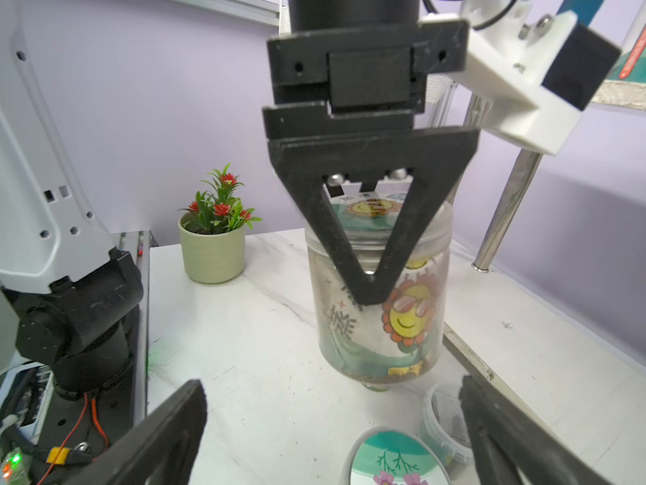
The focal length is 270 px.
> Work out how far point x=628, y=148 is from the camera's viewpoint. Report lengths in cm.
44.8
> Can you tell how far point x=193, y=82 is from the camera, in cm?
49.4
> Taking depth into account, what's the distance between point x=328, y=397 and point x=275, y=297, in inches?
7.1
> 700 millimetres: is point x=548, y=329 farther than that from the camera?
No.
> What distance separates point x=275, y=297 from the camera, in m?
0.465
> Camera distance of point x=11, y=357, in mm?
331
